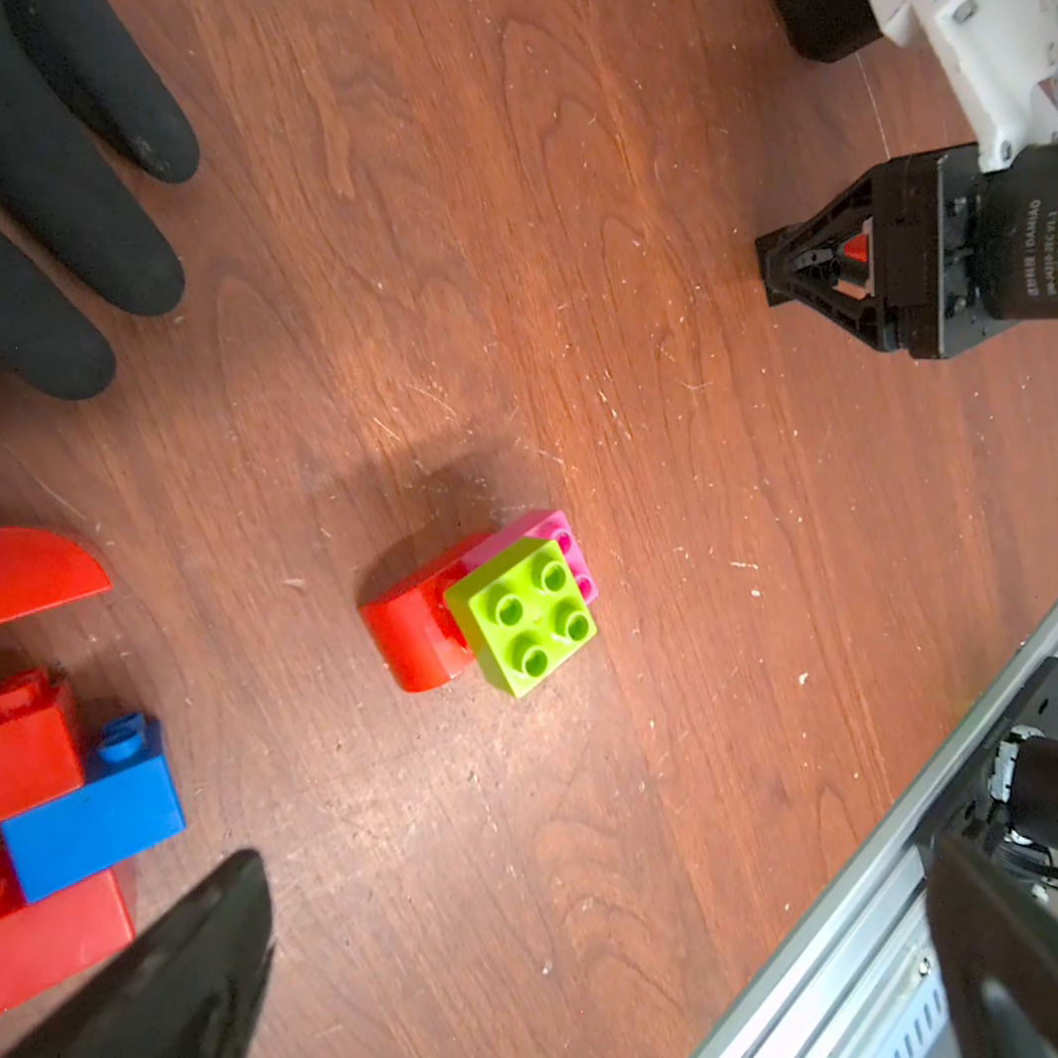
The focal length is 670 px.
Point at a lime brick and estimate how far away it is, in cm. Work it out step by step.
Pixel: (517, 607)
Edges: (488, 560), (559, 663)
Span in the image = sqrt((559 - 488)^2 + (663 - 560)^2) = 125 px
Physical span ≈ 3.5 cm
Depth = focal length * physical span / span in the image = 670 * 3.5 / 125 = 18.8 cm
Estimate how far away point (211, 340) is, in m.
0.198
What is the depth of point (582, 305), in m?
0.272
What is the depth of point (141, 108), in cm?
17.2
